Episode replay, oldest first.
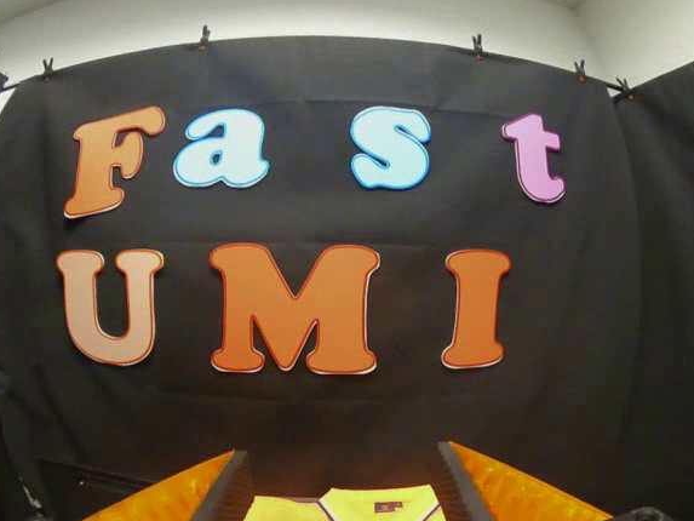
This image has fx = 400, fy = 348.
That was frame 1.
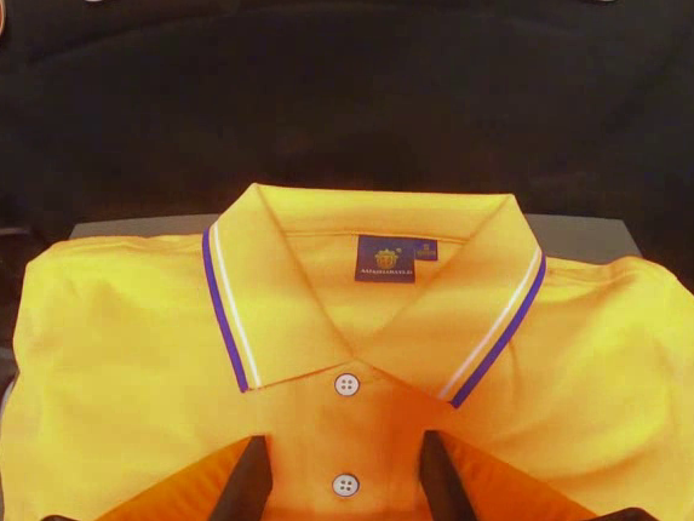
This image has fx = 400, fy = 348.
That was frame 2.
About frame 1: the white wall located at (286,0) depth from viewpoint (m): 1.191
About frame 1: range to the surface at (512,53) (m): 1.277
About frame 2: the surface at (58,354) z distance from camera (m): 0.161
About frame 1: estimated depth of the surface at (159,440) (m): 0.833
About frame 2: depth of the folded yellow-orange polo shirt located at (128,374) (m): 0.159
